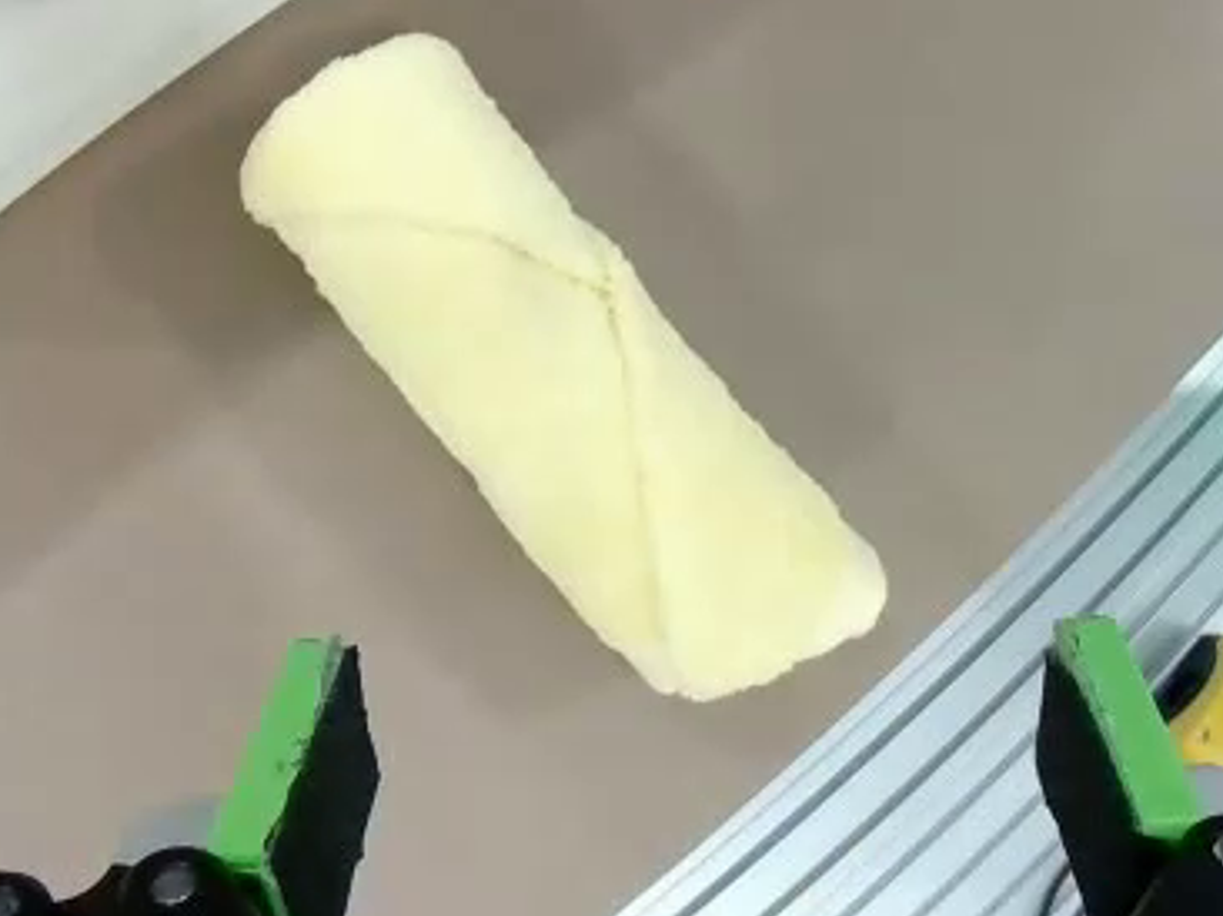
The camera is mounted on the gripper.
the yellow towel long side: 22.0 cm
the yellow towel est. width: 7.2 cm
the yellow towel distance from lens: 33.8 cm
